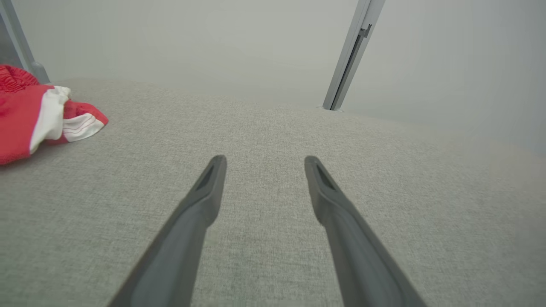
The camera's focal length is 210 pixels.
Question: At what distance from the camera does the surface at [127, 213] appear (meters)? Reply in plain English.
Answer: From where the picture was taken, the surface at [127, 213] is about 0.166 m away.

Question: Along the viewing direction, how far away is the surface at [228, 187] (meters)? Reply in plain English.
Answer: The camera sees the surface at [228, 187] at a depth of 0.202 m.

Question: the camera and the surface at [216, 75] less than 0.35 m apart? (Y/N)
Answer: N

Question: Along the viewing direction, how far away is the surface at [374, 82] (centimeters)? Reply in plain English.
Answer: The camera sees the surface at [374, 82] at a depth of 66.7 cm.

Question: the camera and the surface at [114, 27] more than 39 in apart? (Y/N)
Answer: N

